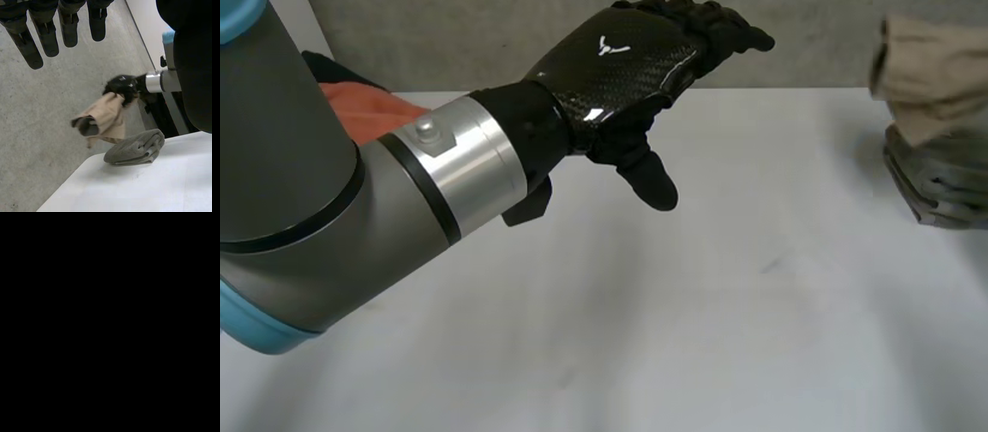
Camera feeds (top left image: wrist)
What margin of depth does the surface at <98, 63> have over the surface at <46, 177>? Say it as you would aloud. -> Sixty-five centimetres
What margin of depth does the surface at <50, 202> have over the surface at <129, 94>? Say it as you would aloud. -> Twelve centimetres
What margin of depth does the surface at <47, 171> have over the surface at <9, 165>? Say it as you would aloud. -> Eleven centimetres
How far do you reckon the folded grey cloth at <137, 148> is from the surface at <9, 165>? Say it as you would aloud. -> Forty-seven centimetres
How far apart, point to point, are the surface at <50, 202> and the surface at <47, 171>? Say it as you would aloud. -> Twelve centimetres
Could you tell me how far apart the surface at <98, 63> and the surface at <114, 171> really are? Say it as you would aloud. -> Ninety-three centimetres
